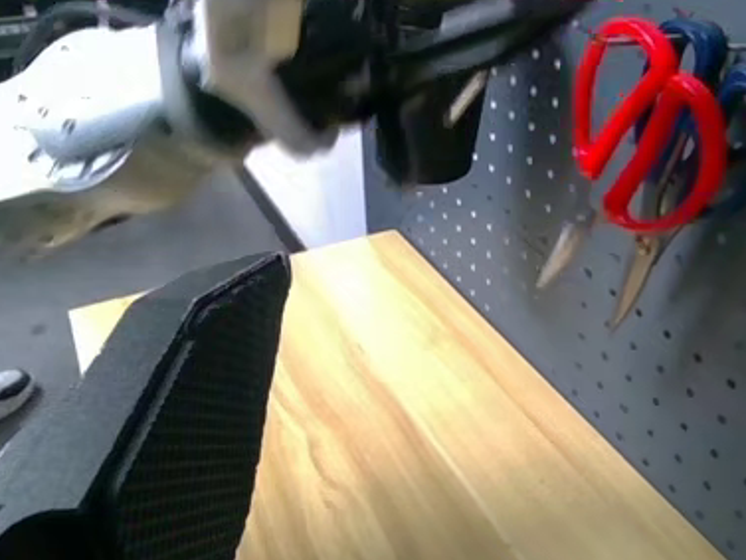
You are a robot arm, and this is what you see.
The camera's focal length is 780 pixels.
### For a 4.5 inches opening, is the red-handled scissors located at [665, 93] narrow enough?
Yes.

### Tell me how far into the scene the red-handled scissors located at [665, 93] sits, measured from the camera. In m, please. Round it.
Close to 0.32 metres.

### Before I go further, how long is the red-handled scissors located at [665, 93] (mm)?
It measures roughly 93 millimetres.

